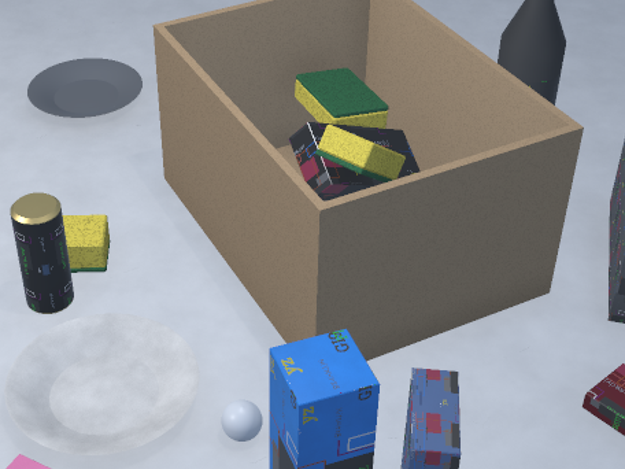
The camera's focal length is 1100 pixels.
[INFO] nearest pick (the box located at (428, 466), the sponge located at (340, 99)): box
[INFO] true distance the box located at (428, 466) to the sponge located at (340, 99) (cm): 57
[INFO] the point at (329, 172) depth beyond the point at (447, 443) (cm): 36
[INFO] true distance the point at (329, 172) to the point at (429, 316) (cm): 19
